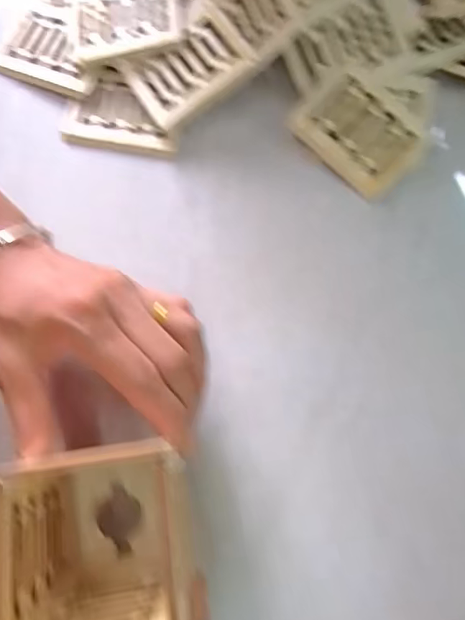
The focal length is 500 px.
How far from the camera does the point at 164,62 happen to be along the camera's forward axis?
0.339 m

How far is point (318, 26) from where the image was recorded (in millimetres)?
335

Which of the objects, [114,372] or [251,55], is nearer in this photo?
[114,372]

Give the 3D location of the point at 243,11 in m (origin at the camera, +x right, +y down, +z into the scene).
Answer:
(0.007, -0.204, 0.335)

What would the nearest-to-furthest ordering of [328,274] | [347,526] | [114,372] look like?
1. [114,372]
2. [347,526]
3. [328,274]

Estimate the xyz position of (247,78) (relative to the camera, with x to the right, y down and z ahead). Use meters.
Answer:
(0.010, -0.159, 0.337)

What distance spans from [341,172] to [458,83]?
0.112 meters

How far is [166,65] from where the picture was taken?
0.337 m

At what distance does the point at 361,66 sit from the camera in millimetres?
338

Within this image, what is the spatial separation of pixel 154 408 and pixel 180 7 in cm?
28.6

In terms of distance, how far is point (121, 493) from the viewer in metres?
0.258

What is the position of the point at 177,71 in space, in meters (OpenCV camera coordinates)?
(-0.038, -0.164, 0.336)

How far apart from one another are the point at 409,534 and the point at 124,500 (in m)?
0.152

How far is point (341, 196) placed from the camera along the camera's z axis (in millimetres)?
335

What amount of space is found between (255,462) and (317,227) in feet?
0.506

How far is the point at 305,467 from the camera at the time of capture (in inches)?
11.25

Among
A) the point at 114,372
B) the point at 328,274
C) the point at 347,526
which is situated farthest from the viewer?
the point at 328,274

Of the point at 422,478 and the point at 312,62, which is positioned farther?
the point at 312,62

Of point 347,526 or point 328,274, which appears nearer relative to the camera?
point 347,526

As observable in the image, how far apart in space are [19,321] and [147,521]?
0.121 meters

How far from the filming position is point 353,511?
0.910 feet

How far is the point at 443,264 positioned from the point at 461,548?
166 millimetres

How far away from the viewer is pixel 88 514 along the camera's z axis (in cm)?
25.4
